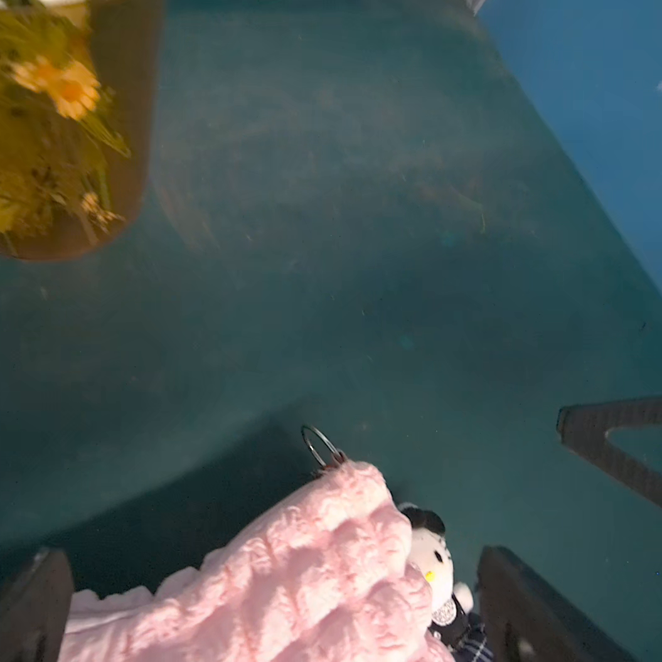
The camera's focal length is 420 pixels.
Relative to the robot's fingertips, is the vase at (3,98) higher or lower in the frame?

Higher.

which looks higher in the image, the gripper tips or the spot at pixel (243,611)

The gripper tips.

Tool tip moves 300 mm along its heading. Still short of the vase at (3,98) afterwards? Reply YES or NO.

NO.

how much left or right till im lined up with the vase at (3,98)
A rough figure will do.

11 cm to the left.

